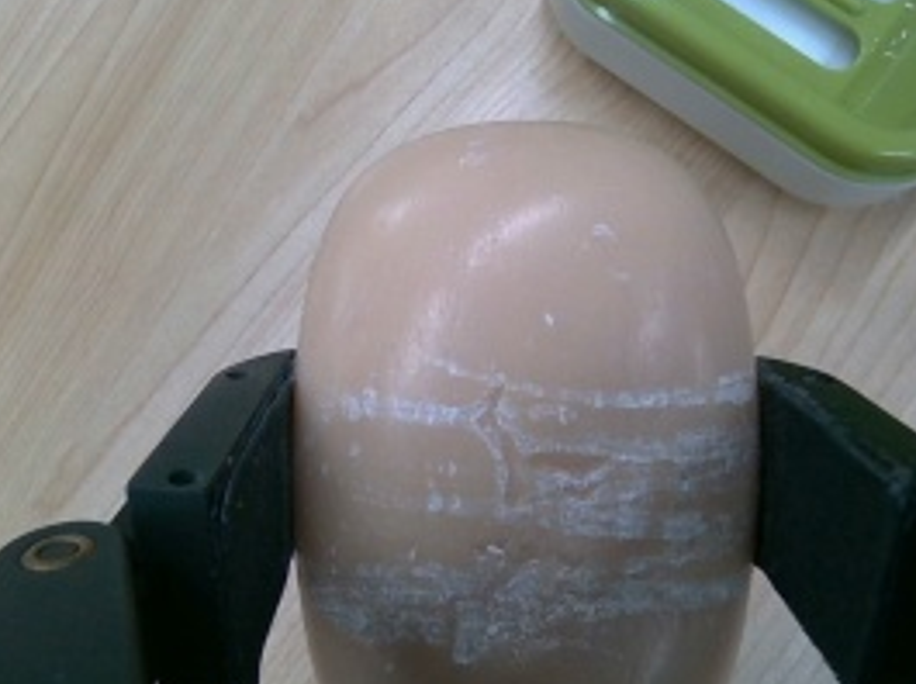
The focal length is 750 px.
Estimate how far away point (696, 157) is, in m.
0.169
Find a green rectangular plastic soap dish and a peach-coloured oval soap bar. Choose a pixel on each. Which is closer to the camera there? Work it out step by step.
Green rectangular plastic soap dish: at (852, 81), depth ~ 15.6 cm
Peach-coloured oval soap bar: at (527, 388), depth ~ 7.4 cm
Comparison: 7.4 < 15.6
Closer: peach-coloured oval soap bar
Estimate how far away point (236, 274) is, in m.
0.181
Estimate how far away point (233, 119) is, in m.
0.180
